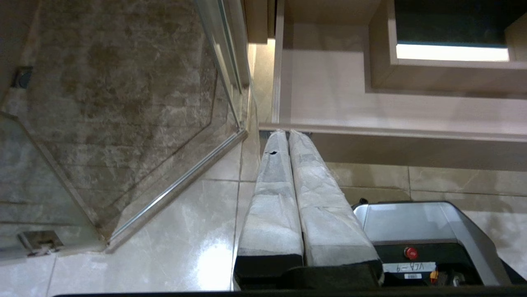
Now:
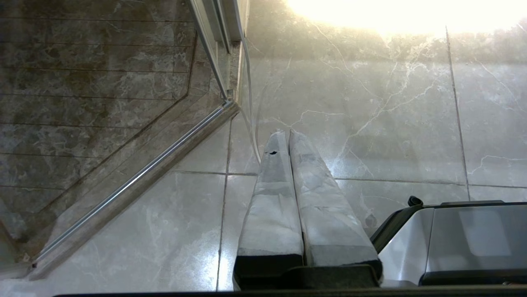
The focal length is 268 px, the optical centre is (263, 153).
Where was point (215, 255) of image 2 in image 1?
[231, 238]
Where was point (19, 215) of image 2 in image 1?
[93, 209]
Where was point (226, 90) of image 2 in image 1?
[239, 122]
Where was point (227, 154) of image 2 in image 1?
[239, 167]
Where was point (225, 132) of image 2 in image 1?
[237, 151]
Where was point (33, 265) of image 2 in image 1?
[108, 243]
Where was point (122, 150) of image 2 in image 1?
[164, 163]
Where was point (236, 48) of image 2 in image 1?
[246, 90]
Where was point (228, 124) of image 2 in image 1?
[240, 145]
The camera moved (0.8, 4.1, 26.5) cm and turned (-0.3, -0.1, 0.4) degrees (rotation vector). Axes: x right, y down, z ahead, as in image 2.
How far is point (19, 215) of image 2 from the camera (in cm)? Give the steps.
Same point in image 1: (93, 209)
Lens distortion: small
With the camera's turn undone = (93, 209) rotated by (0.3, 0.1, -0.4) degrees = (94, 209)
Disparity in x = 94 - 19 = 75 px
Pixels from centre = 94 - 263 = -169 px
Depth = (focal length * move right - pixels from centre * move ahead) / disparity = (268 * 0.8 - (-169) * 26.5) / 75 = (214.4 - (-4478.5)) / 75 = 4692.9 / 75 = 62.6 cm
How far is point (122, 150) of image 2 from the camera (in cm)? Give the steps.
Same point in image 1: (164, 163)
Lens distortion: small
With the camera's turn undone = (164, 163) rotated by (0.3, 0.1, -0.4) degrees = (165, 162)
Disparity in x = 165 - 122 = 43 px
Pixels from centre = 165 - 263 = -98 px
Depth = (focal length * move right - pixels from centre * move ahead) / disparity = (268 * 0.8 - (-98) * 26.5) / 43 = (214.4 - (-2597)) / 43 = 2811.4 / 43 = 65.4 cm
